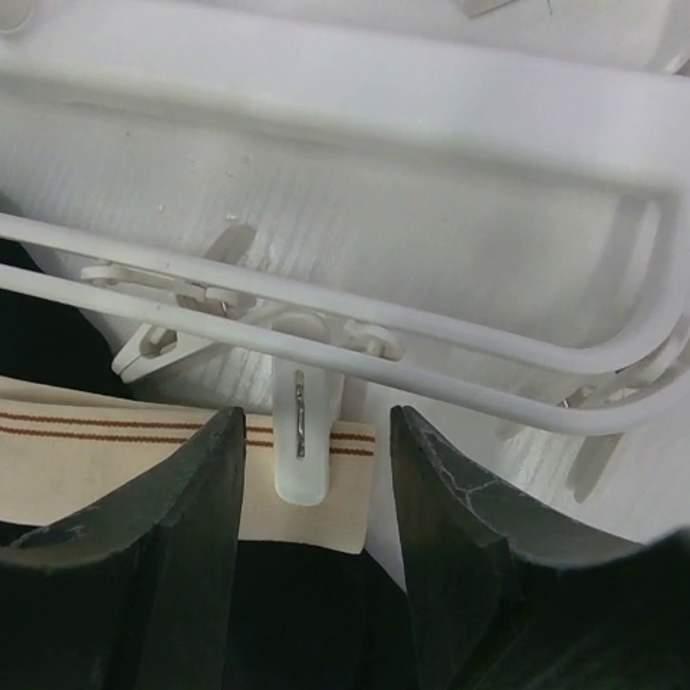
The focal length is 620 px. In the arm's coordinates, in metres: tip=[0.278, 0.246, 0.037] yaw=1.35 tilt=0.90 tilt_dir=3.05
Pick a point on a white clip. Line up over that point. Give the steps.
White clip: pixel (305, 384)
Spot straight below the gripper: (321, 412)
Gap right in the image ≈ -0.004 m
Gap up in the image ≈ 0.007 m
Image right, in the arm's axes = (cos(yaw), sin(yaw)) = (cos(1.35), sin(1.35)) = (0.219, 0.976)
Image up, in the arm's axes = (-sin(yaw), cos(yaw)) = (-0.976, 0.219)
Move = gap right × image right + gap up × image up = -0.004 × (0.219, 0.976) + 0.007 × (-0.976, 0.219) = (-0.008, -0.002) m
New position = tip + move = (0.278, 0.246) + (-0.008, -0.002) = (0.270, 0.244) m
Length of the move = √((-0.008)² + (-0.002)²) = 0.008 m
Lined up before moving (within 0.02 m)? 0.008 < 0.02, so yes
